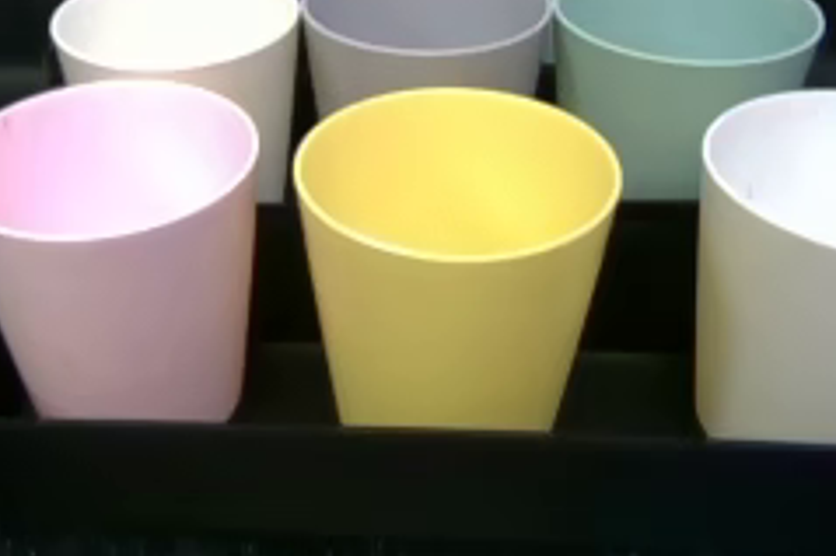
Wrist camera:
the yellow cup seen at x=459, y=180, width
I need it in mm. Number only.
64
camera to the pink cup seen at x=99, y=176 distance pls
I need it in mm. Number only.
299
